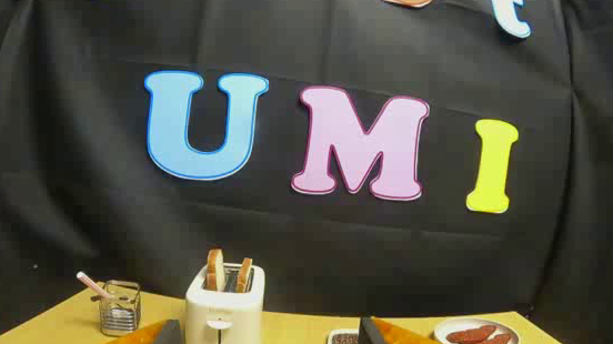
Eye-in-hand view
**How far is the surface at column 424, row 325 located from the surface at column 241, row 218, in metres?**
roughly 0.537m

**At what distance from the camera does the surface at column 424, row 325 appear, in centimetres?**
roughly 75.7cm

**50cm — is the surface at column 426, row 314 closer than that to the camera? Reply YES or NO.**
NO

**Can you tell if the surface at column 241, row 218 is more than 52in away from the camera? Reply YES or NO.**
NO

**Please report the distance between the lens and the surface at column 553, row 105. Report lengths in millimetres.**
roughly 1040mm

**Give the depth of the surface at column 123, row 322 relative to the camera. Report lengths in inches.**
roughly 21.7in

